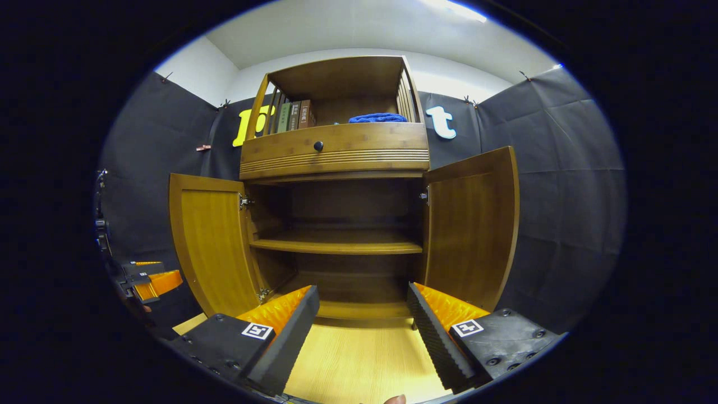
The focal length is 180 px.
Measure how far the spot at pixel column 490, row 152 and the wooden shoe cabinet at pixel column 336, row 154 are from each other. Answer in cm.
Somewhere around 35.3 centimeters.
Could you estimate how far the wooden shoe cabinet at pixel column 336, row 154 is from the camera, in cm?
The camera is 44.1 centimeters from the wooden shoe cabinet at pixel column 336, row 154.
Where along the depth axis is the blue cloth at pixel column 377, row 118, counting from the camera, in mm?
Depth: 517 millimeters.
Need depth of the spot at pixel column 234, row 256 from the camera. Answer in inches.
Looks like 16.3 inches.
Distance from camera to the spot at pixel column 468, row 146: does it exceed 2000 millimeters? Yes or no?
No.
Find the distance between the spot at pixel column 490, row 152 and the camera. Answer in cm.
19.4 centimeters or so.
